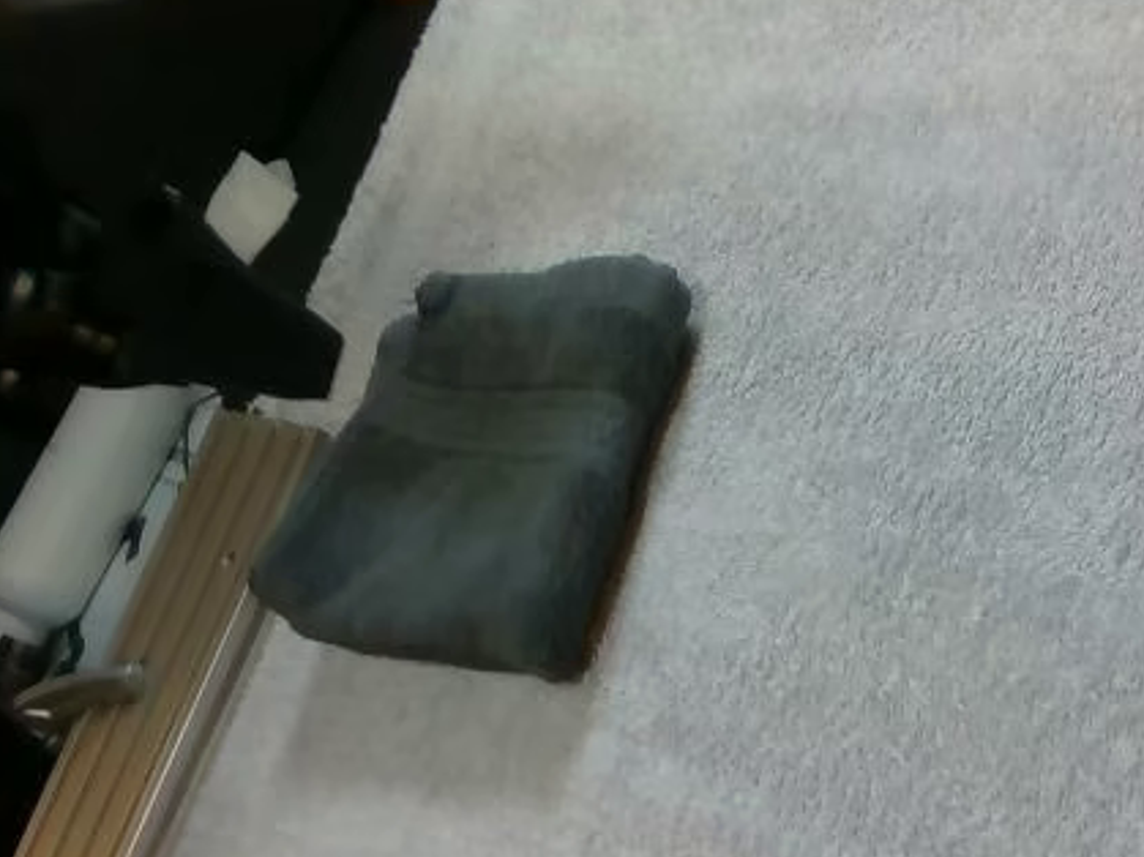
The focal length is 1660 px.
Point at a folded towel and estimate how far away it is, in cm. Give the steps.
Location: (484, 468)
Endpoints: (407, 659), (538, 271)
Size in the image = sqrt((538 - 407)^2 + (659 - 271)^2) = 410 px
Real size: about 14.8 cm
Depth = focal length * real size / size in the image = 1660 * 14.8 / 410 = 59.9 cm
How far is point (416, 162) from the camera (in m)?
0.72
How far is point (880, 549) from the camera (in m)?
0.50
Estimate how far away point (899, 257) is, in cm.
53.7
